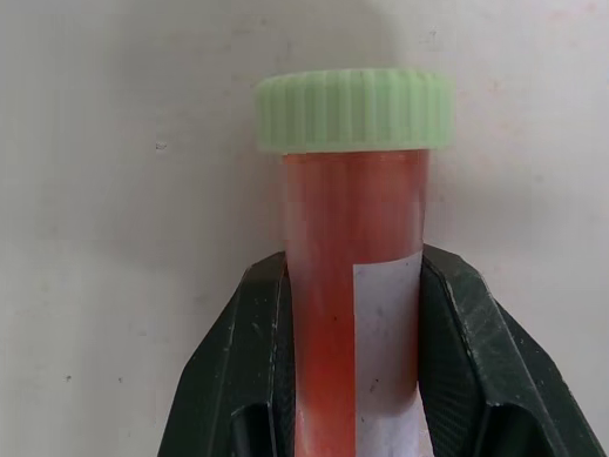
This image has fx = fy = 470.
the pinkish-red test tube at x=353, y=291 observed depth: 7.7cm
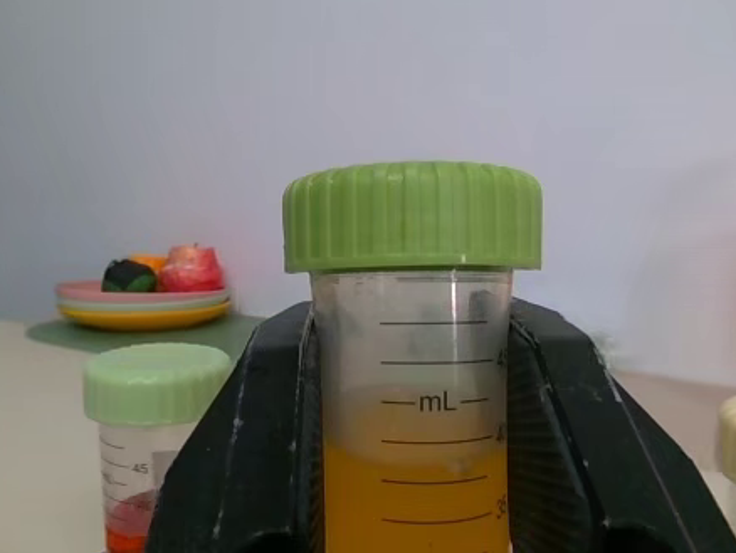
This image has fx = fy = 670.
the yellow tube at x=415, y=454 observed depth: 8.4cm
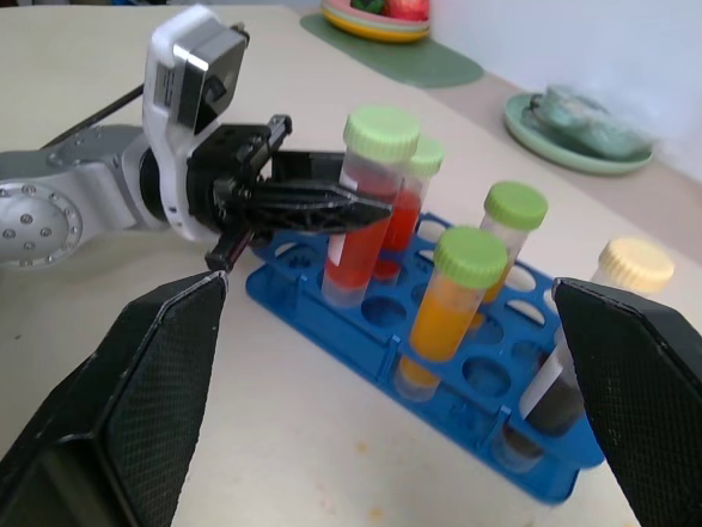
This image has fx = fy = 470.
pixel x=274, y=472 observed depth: 25.4cm
